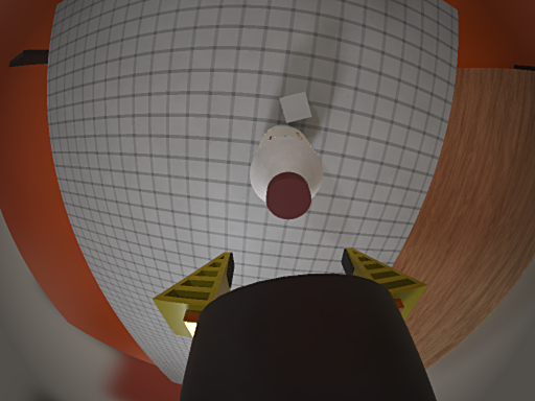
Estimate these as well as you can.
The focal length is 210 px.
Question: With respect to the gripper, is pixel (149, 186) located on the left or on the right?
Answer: Left

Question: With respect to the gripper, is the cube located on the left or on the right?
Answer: Right

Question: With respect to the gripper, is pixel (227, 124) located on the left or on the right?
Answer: Left

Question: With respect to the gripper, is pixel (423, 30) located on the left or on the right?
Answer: Right

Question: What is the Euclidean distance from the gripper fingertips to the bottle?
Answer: 0.074 meters

